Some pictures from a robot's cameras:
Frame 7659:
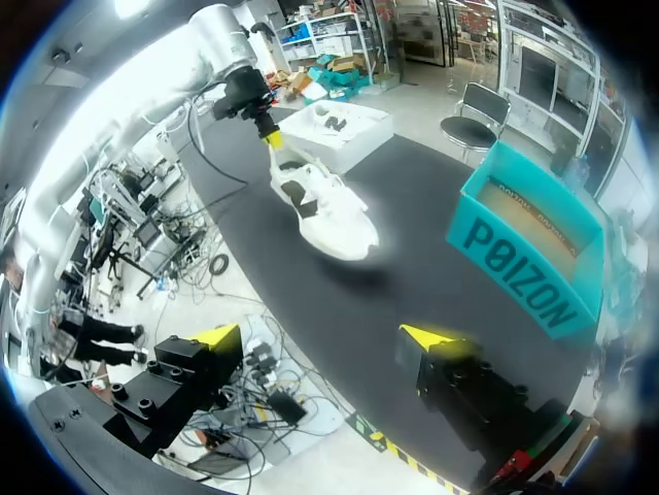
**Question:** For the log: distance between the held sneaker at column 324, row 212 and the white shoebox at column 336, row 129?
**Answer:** 54.4 centimetres

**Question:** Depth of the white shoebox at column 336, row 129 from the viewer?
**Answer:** 73.7 centimetres

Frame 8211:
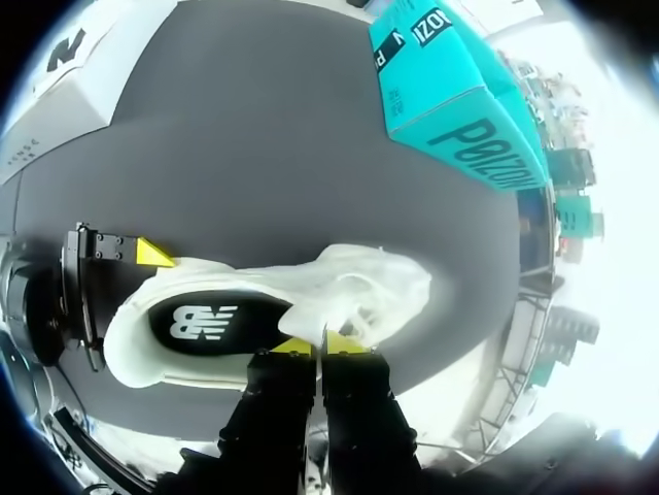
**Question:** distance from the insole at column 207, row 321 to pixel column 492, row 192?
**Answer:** 58.6 centimetres

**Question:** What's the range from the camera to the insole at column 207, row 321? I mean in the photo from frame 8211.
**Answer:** 15.3 centimetres

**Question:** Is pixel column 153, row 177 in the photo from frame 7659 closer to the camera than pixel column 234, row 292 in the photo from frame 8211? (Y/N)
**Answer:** N

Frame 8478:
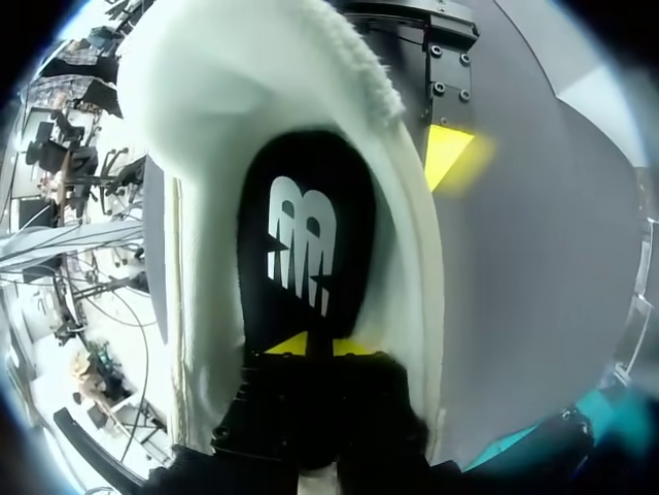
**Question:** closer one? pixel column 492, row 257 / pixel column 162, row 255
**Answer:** pixel column 492, row 257

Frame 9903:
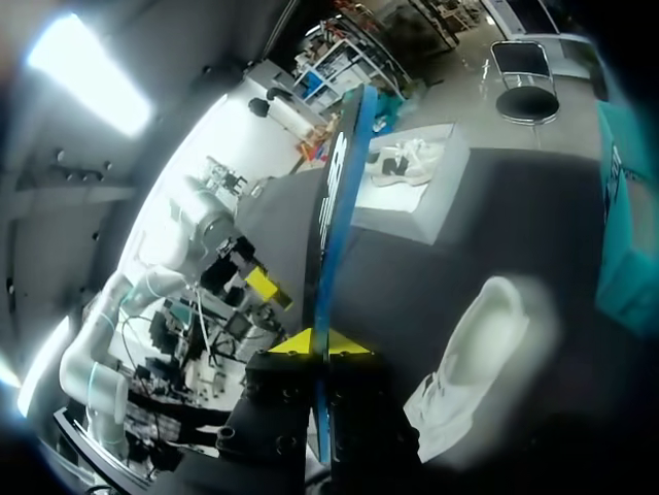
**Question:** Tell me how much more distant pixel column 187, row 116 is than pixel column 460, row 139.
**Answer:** 276.6 centimetres

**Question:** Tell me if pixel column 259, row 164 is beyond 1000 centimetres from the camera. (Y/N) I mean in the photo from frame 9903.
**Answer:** N

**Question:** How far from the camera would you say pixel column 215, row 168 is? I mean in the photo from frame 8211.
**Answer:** 18.3 centimetres

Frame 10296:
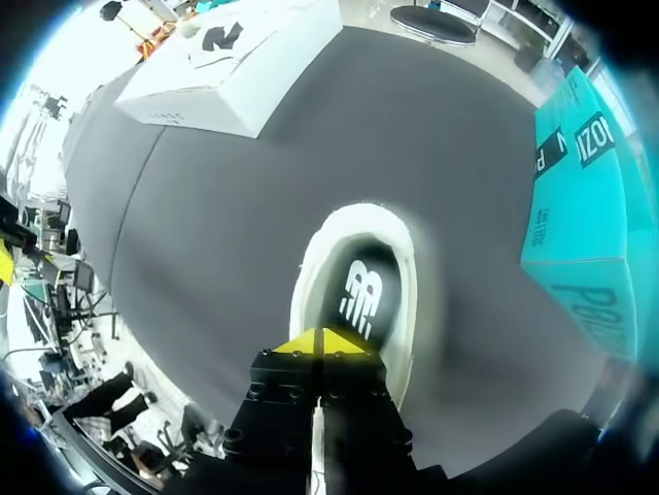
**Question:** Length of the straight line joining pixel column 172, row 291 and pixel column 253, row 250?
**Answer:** 15.1 centimetres

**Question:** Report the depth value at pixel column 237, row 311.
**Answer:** 23.0 centimetres

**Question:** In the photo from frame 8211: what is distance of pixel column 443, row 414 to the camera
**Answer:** 38.2 centimetres

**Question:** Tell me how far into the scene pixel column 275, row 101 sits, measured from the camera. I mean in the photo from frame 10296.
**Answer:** 23.2 centimetres

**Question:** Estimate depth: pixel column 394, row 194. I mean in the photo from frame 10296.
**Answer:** 20.8 centimetres

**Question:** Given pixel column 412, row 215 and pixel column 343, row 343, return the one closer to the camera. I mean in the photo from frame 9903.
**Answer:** pixel column 343, row 343

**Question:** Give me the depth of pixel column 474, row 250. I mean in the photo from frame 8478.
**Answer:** 10.5 centimetres

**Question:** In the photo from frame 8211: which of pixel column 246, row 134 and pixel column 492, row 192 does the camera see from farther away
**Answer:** pixel column 492, row 192

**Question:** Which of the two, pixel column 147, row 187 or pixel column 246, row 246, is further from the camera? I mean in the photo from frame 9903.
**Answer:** pixel column 147, row 187

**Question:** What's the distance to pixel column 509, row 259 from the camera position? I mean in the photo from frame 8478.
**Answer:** 9.9 centimetres

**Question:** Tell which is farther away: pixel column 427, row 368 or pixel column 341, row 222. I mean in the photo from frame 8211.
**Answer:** pixel column 427, row 368

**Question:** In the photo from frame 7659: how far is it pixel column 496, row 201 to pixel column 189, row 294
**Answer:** 200.8 centimetres

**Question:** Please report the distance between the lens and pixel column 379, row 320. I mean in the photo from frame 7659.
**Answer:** 41.0 centimetres

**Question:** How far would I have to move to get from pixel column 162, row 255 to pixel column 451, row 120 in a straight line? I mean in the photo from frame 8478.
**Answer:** 23.0 centimetres

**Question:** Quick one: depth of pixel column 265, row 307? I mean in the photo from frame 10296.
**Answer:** 22.4 centimetres

